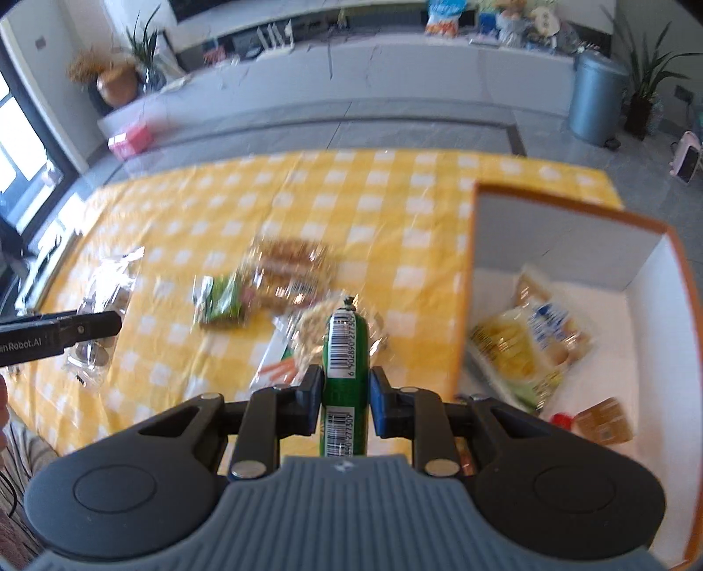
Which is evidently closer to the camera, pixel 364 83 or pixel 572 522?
pixel 572 522

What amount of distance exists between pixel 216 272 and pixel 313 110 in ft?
4.53

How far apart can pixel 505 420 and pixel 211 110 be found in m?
2.12

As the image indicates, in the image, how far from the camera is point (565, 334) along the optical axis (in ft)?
0.79

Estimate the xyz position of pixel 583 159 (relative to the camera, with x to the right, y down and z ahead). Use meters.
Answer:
(0.962, -0.554, 0.998)

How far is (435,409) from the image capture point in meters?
0.08

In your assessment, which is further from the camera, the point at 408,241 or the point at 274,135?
the point at 274,135

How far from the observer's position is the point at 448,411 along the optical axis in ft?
0.29

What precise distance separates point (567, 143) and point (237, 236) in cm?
138.8

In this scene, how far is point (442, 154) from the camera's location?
0.46 m

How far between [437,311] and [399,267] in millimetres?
69

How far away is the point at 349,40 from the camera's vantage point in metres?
1.26

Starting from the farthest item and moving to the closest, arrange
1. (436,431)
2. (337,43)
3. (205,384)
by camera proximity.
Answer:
1. (337,43)
2. (205,384)
3. (436,431)

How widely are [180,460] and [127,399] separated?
0.37m

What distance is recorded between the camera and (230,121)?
1604 mm

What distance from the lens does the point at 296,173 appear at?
492 mm

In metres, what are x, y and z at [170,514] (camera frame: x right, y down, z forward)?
(-0.029, 0.036, 0.039)

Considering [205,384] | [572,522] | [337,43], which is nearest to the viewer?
[572,522]

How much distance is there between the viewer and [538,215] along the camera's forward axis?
258 millimetres

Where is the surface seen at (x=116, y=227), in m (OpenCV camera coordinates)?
(-0.466, -0.138, 0.535)

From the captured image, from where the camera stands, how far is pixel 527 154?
3.436 ft

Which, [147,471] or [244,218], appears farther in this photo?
[244,218]

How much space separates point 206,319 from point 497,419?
0.34m
